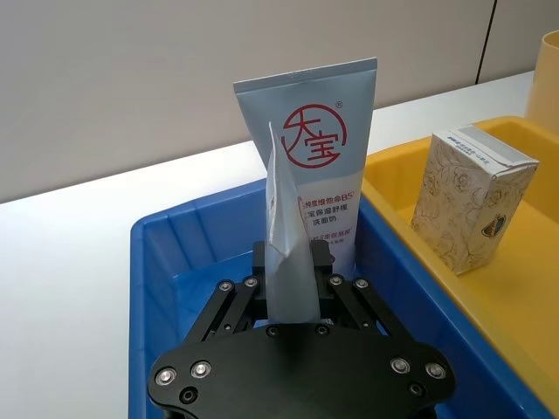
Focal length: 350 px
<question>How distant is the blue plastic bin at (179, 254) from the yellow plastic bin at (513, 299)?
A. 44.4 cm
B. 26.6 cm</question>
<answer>B</answer>
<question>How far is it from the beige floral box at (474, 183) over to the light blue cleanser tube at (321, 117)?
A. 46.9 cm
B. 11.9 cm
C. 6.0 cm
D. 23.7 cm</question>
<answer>B</answer>
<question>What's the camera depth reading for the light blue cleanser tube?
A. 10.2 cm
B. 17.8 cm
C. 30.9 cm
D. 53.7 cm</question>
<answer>B</answer>
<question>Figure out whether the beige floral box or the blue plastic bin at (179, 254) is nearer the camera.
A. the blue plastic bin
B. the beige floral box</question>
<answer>B</answer>
